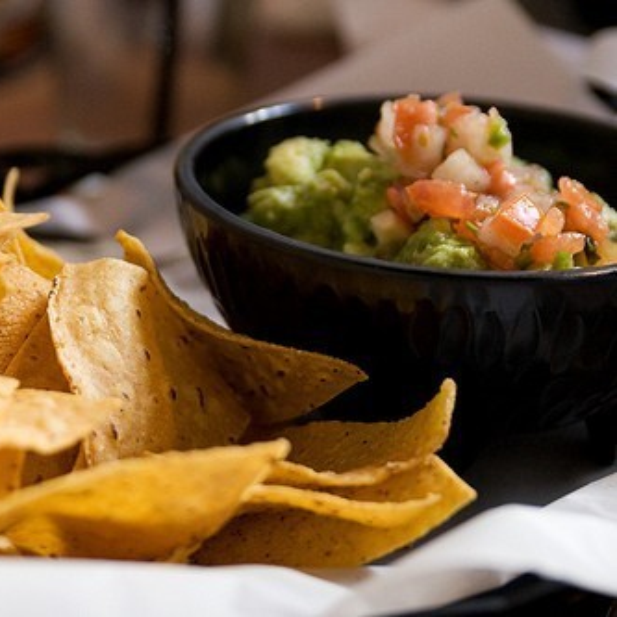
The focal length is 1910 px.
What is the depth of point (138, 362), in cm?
46.2
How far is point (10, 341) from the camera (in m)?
0.470
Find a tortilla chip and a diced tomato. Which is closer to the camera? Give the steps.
Tortilla chip: pixel (125, 504), depth: about 40.3 cm
Diced tomato: pixel (441, 199), depth: about 48.4 cm
Compare the depths: 40.3 < 48.4
Closer to the camera: tortilla chip
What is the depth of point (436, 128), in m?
0.503
